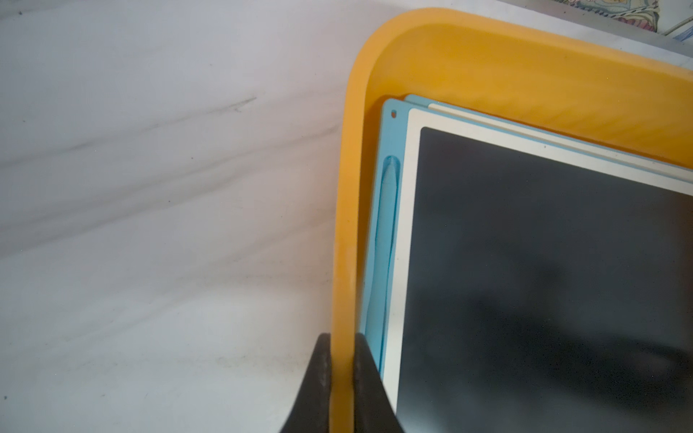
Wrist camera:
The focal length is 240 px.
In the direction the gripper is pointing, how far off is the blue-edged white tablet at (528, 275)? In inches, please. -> 1.6 inches
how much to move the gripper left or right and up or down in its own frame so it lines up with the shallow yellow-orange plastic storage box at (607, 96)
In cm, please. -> right 15.8 centimetres; up 8.0 centimetres
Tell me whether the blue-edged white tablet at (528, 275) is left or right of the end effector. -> right
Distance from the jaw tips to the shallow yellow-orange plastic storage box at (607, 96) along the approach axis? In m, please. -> 0.095 metres
